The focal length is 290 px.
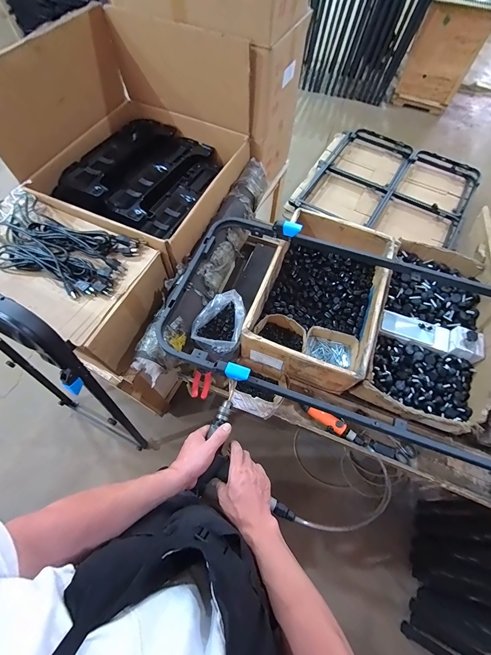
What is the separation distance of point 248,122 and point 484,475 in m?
1.371

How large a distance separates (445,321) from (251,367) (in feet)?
2.147

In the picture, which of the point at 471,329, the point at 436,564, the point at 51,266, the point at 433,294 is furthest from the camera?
the point at 436,564

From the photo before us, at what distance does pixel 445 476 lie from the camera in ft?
2.787

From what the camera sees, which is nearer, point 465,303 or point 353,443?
point 353,443

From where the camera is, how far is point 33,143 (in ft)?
3.006

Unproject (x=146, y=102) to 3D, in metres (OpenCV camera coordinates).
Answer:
(-0.406, -0.923, 1.170)

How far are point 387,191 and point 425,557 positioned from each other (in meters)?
2.147

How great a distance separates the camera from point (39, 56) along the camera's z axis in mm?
778

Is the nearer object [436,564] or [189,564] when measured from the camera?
[189,564]

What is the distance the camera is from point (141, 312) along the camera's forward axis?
85.3 cm

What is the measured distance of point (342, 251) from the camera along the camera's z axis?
0.881 metres

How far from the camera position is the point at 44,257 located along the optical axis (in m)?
0.789

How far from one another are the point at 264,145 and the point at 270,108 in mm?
119

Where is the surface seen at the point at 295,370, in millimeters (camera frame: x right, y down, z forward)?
(146, 128, 838)

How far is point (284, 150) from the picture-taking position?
4.445ft

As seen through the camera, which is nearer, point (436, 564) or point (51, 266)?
point (51, 266)

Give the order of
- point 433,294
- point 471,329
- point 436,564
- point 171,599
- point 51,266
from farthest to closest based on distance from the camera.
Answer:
point 436,564 > point 433,294 > point 471,329 > point 51,266 > point 171,599

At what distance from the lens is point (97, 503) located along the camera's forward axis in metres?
0.456

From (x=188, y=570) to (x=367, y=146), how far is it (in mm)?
2885

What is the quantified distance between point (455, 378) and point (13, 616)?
1.023 meters

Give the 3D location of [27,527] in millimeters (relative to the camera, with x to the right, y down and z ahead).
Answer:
(-303, 277, 396)

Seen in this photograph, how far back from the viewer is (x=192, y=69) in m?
0.975
